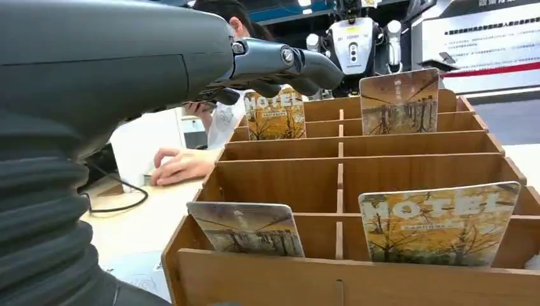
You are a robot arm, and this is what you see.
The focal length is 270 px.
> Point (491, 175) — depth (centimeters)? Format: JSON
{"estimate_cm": 17.3}
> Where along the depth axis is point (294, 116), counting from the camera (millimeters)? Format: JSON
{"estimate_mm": 237}
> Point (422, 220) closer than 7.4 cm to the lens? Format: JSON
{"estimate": false}
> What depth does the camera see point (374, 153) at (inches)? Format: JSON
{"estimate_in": 8.2}
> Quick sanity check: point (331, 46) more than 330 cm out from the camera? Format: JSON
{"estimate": false}
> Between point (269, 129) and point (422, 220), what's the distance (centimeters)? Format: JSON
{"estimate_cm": 15.8}
